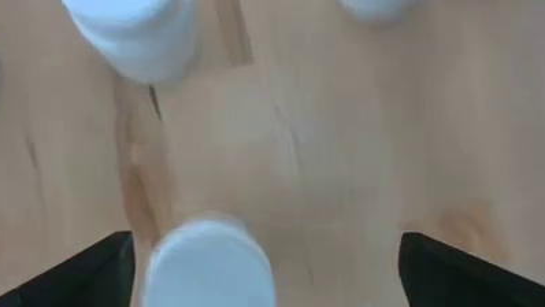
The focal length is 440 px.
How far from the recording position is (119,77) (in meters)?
0.183

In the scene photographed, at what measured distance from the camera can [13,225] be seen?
6.88 inches

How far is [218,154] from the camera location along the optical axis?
187mm

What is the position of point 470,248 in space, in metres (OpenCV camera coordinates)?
(0.085, 0.041, 0.198)

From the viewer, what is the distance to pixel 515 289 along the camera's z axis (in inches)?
3.01

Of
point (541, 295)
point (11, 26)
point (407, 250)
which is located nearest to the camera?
point (541, 295)

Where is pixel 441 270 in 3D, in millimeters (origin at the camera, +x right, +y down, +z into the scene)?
(33, 23, 91)

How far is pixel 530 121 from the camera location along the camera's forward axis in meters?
0.203

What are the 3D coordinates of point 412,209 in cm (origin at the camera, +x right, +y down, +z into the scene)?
(6.0, 2.4, 19.6)

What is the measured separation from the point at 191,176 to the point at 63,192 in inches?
2.13

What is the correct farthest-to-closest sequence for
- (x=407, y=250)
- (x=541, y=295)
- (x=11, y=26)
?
1. (x=11, y=26)
2. (x=407, y=250)
3. (x=541, y=295)

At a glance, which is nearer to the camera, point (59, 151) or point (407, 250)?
point (407, 250)

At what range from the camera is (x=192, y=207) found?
184 mm

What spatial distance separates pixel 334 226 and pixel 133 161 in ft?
0.294

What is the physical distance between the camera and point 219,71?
18.8cm

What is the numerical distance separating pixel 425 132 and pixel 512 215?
0.053 meters

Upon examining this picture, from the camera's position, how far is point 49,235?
0.176 metres

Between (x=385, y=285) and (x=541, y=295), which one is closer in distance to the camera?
(x=541, y=295)

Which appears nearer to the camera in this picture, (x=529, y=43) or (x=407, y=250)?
(x=407, y=250)

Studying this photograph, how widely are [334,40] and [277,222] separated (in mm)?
81

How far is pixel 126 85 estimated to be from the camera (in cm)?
18.3

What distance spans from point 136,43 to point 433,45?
0.130 m
